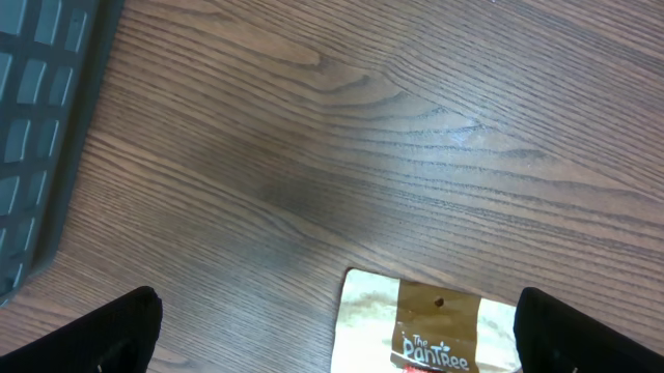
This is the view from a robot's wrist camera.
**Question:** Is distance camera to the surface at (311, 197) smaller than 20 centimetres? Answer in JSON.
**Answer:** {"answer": false}

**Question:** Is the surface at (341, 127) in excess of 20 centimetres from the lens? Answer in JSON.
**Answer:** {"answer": true}

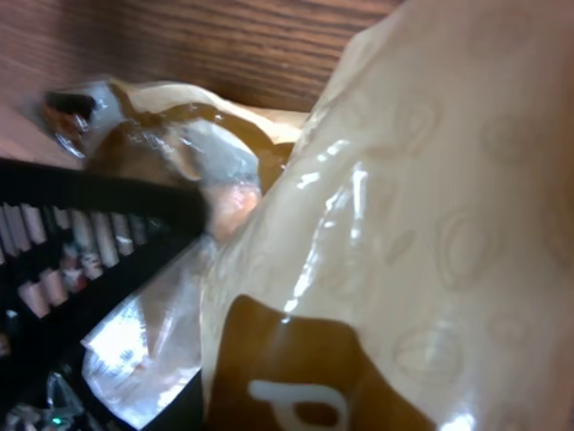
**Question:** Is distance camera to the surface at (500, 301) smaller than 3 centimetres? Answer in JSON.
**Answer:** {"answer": false}

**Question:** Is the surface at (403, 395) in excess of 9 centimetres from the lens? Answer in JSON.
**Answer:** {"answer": false}

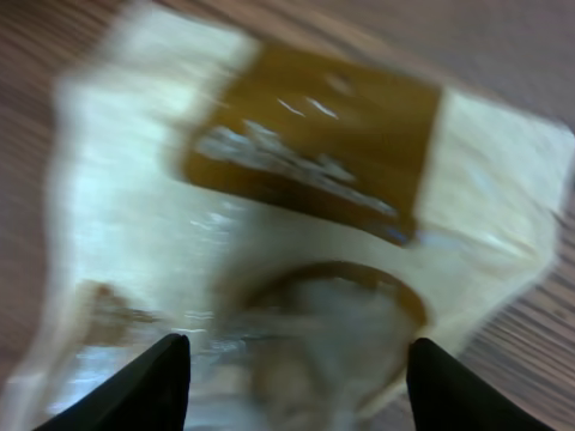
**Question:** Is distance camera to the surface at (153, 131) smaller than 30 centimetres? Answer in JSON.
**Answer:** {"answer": true}

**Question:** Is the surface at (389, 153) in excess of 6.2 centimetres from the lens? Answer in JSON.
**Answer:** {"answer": true}

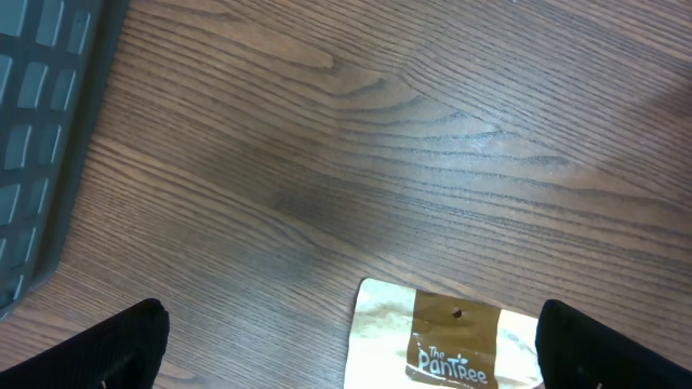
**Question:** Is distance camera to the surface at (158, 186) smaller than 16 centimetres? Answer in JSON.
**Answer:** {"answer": false}

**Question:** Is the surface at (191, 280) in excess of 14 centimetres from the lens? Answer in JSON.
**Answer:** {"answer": true}

